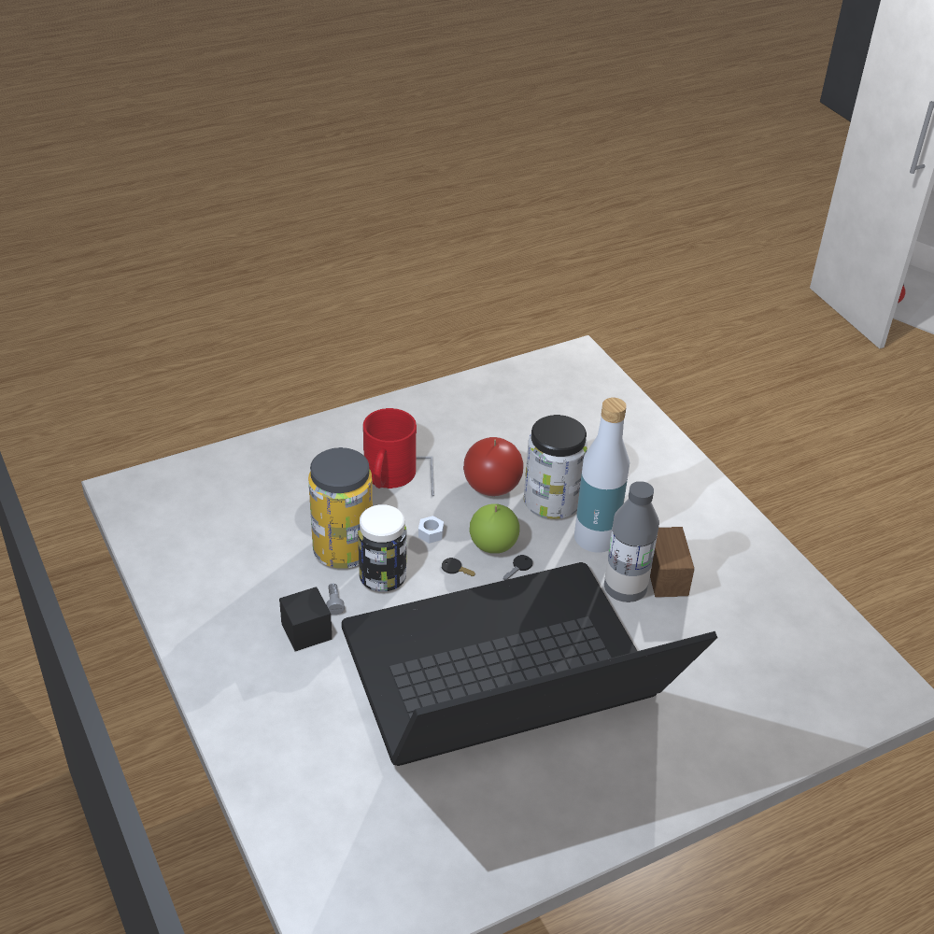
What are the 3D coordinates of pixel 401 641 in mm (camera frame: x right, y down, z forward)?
(-82, 216, 1617)

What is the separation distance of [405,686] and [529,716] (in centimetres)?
17.3

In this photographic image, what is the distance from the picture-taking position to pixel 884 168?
3019 mm

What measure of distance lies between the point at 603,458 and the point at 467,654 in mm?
303

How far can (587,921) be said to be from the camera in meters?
2.04

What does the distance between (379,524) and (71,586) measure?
111.9cm

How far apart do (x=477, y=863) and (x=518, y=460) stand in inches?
23.41

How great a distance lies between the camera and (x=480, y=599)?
1674 millimetres

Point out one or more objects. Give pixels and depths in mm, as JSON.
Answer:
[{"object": "jar", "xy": [382, 548], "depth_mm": 1634}]

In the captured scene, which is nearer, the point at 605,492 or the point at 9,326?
the point at 605,492

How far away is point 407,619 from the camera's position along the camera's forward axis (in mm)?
1644

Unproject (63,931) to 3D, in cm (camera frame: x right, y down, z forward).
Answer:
(-61.5, 70.9, 199.4)

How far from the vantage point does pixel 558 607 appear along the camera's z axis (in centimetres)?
166.8

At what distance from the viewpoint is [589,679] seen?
138.8 cm

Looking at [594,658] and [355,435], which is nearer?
[594,658]

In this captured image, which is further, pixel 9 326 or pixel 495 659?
pixel 9 326

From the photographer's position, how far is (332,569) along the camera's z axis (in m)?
1.72

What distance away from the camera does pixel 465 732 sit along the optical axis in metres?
1.44
